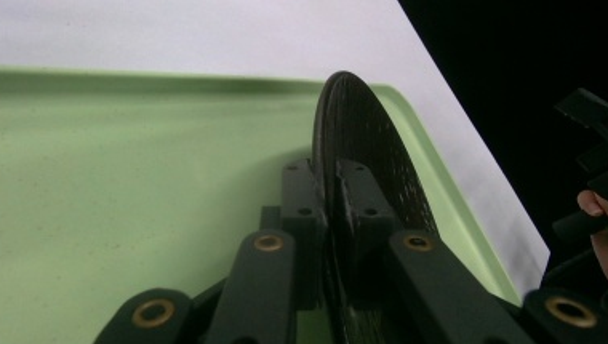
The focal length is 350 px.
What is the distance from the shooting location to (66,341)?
10.2cm

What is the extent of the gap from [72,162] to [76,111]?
0.022 m

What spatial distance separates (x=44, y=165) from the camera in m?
0.116

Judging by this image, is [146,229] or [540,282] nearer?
[146,229]

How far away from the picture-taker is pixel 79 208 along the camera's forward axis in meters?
0.119

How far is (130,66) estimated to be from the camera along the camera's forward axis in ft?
0.535

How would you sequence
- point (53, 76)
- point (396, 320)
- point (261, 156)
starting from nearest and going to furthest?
point (396, 320) → point (53, 76) → point (261, 156)

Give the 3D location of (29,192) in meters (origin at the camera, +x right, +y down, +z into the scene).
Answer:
(-0.091, 0.007, 0.110)

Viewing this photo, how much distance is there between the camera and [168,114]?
6.30 inches

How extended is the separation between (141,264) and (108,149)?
0.155 feet

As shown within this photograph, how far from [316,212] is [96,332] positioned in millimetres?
85

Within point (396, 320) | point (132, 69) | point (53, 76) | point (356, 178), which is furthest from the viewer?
point (132, 69)

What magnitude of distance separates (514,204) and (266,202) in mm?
438

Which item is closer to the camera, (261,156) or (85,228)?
(85,228)

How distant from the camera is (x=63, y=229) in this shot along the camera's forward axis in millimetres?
113

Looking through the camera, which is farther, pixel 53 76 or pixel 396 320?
pixel 53 76

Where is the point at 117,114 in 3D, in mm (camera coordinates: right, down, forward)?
(-79, -24, 142)

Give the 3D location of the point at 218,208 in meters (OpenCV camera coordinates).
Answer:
(-0.039, 0.017, 0.159)

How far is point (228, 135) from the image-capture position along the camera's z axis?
18.0 cm

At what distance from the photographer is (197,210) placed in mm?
151

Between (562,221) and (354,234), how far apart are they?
1.300ft

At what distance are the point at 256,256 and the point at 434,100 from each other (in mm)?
441

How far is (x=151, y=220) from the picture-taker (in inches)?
5.31
